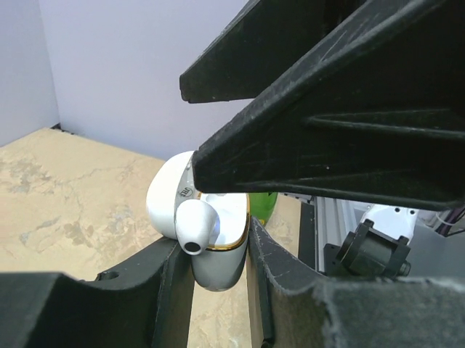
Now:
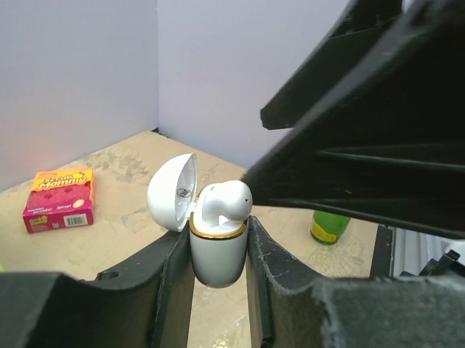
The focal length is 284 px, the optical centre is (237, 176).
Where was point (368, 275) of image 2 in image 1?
[296, 253]
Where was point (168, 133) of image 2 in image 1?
[72, 128]
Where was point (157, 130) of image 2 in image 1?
[58, 126]
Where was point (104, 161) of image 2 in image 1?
out of view
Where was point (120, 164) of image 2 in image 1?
[12, 171]
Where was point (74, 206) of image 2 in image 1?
out of view
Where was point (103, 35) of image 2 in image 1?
out of view
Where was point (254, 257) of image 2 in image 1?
on the gripper
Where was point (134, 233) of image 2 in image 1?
[39, 254]
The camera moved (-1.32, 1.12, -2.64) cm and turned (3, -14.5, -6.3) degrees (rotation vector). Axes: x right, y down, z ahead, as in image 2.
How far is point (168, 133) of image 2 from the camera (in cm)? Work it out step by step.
Match in image 1: (72, 128)
Lens distortion: small
Without the rotation = (72, 128) rotated by (-3, 14.5, 6.3) degrees = (163, 135)
Shift in x = 163 − 168 = -5 px, too small to triangulate
Estimated depth ≈ 92.9 cm
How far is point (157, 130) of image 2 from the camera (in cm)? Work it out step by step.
Match in image 1: (58, 126)
Lens distortion: small
Without the rotation = (58, 126) rotated by (-3, 14.5, 6.3) degrees = (152, 132)
Shift in x = 152 − 157 = -5 px, too small to triangulate
Estimated depth ≈ 93.7 cm
